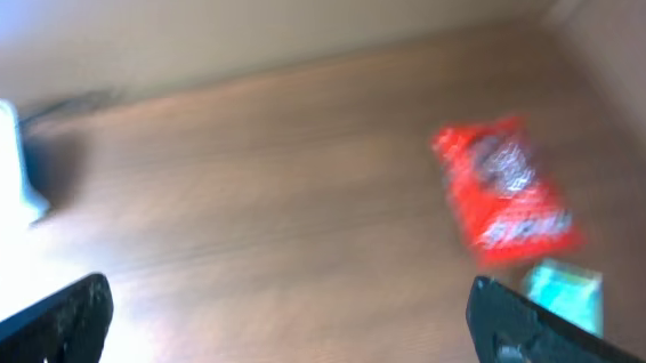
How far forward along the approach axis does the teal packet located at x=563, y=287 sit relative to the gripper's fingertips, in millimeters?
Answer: 211
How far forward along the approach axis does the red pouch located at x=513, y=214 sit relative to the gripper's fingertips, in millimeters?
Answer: 263
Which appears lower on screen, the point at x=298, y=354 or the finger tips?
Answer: the point at x=298, y=354
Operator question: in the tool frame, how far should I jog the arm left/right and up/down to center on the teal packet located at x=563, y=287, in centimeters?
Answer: right 27.4; down 20.1
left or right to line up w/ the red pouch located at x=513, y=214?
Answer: right
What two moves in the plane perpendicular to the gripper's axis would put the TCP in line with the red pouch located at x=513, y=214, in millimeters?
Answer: right 238; down 149
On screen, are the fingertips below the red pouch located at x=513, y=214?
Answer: yes
